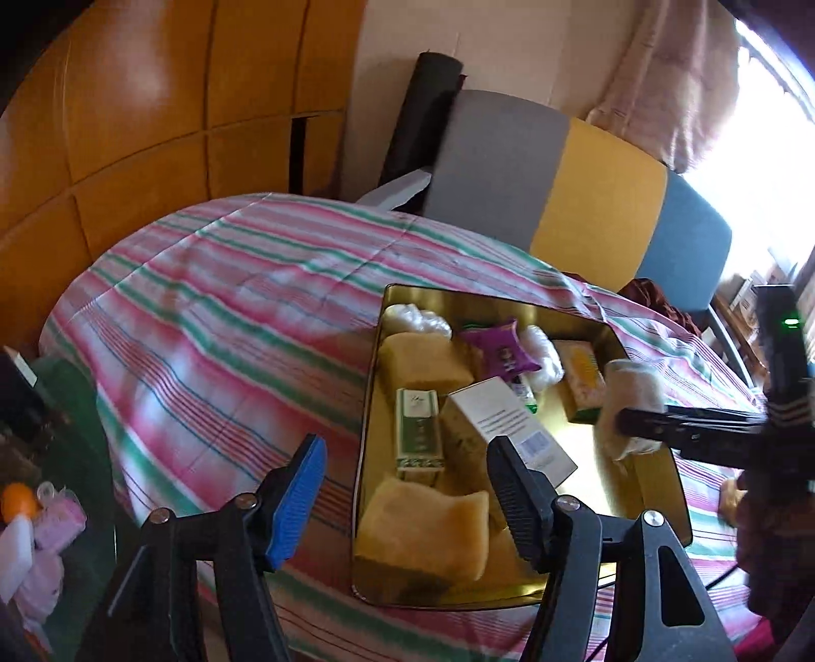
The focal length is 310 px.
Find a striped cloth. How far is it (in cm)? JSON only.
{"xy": [229, 316], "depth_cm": 31.3}
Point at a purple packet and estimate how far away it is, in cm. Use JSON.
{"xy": [502, 352], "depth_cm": 26.8}
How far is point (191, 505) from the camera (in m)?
0.172
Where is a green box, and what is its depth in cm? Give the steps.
Position in the image: (418, 428)
Edge pixels: (396, 433), (440, 433)
Apparent size = 440 - 396 = 44 px
Real size ≈ 3.2 cm
Distance from the camera = focal length * real size / apparent size = 310 * 3.2 / 44 = 22.5 cm
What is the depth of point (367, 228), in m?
0.496
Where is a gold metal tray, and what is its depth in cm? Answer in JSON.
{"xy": [657, 489], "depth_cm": 20.6}
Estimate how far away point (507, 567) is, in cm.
18.1
